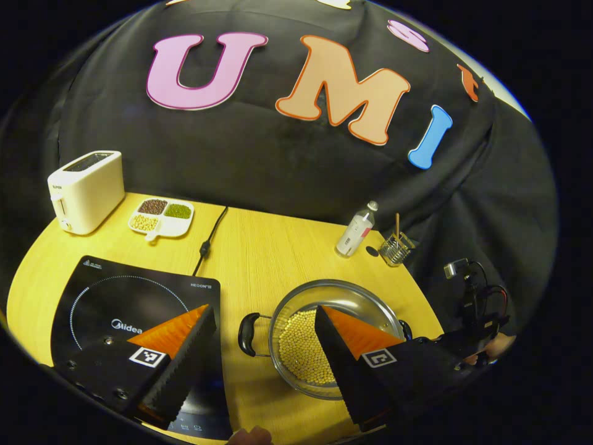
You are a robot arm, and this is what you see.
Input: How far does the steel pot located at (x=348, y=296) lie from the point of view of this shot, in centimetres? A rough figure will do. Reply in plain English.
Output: From the lens, the steel pot located at (x=348, y=296) is about 34 centimetres away.
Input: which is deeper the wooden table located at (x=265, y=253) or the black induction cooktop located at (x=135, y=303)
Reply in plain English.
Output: Comparing the wooden table located at (x=265, y=253) with the black induction cooktop located at (x=135, y=303), the object at greater depth is the wooden table.
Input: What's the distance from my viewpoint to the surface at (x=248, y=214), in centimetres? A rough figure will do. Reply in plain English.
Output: From the viewpoint of this photo, the surface at (x=248, y=214) is 59 centimetres away.
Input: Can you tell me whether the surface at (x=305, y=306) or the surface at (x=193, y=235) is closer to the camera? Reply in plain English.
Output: Between the surface at (x=305, y=306) and the surface at (x=193, y=235), the one that comes first in depth is the surface at (x=305, y=306).
